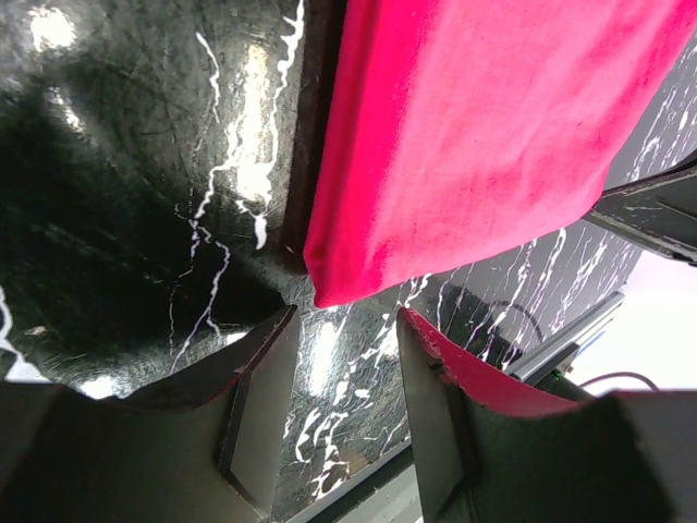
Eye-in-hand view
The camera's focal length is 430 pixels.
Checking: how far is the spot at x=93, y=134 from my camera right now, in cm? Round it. about 9 cm
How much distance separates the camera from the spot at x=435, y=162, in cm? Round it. about 15 cm
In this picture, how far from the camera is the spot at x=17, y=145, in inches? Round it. about 3 in
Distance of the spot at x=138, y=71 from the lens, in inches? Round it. about 3 in
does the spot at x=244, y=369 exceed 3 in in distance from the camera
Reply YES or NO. YES
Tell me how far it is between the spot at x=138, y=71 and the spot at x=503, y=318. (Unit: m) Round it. about 0.29 m
